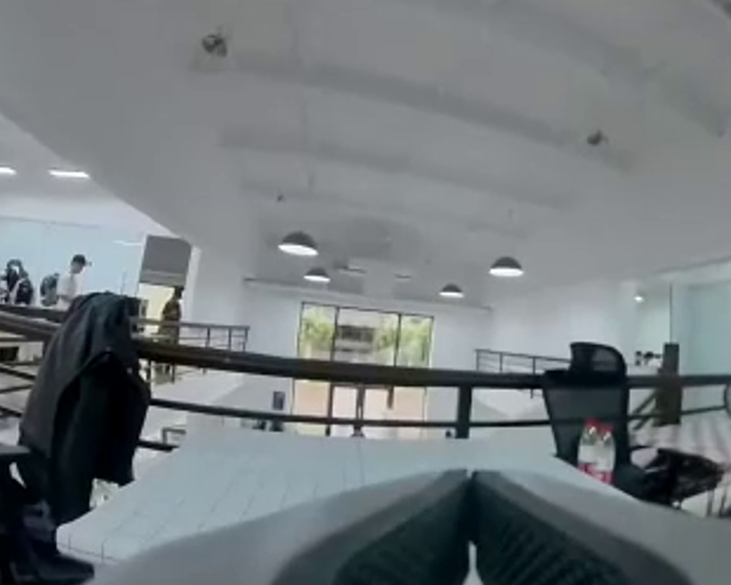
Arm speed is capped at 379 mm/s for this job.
Judge whether the table seen at column 244, row 482 lies more than 0.52 metres away from the camera. (Y/N)
Y
Tell me whether the spot at column 574, row 418 is closer to the camera than the spot at column 409, row 182. (Y/N)
Y
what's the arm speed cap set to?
The arm speed cap is 379 mm/s.
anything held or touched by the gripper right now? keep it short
Nothing visible in the gripper
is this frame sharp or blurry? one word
Blurry
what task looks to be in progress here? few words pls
No clear task visible
